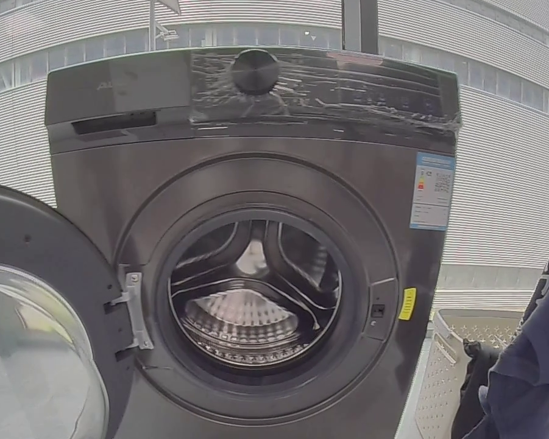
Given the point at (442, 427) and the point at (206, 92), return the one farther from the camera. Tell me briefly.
The point at (442, 427) is the farther one.
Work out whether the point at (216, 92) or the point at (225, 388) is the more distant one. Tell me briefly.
Farther: the point at (225, 388)
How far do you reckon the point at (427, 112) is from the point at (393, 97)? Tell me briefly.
Just about 2.1 inches.
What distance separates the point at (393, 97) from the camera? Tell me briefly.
Approximately 16.8 inches.
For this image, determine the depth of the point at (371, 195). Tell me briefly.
It's roughly 17.7 inches from the lens.
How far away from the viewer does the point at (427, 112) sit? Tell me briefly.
The camera is 17.0 inches from the point at (427, 112).
